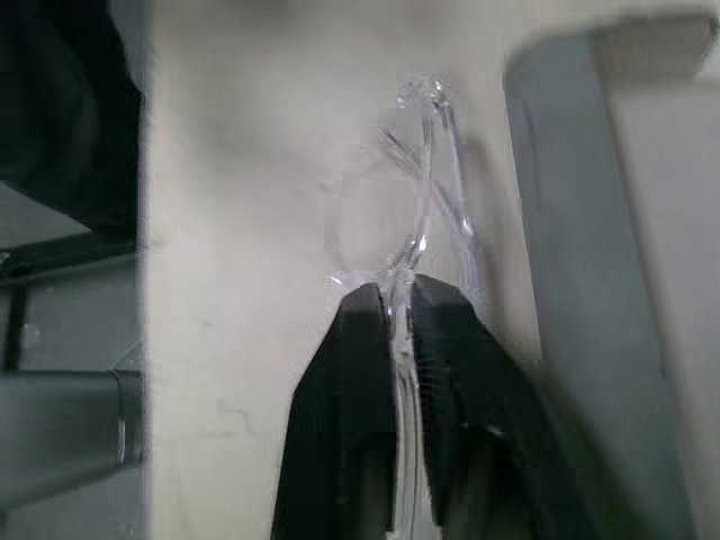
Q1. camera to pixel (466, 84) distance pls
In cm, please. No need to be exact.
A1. 14 cm

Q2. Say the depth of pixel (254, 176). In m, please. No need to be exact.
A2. 0.14 m

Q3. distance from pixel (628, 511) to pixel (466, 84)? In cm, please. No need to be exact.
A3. 12 cm

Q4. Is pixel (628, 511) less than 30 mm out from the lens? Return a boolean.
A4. false

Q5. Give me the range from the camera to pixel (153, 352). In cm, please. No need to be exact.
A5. 13 cm

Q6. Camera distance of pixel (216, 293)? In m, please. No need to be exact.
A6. 0.13 m

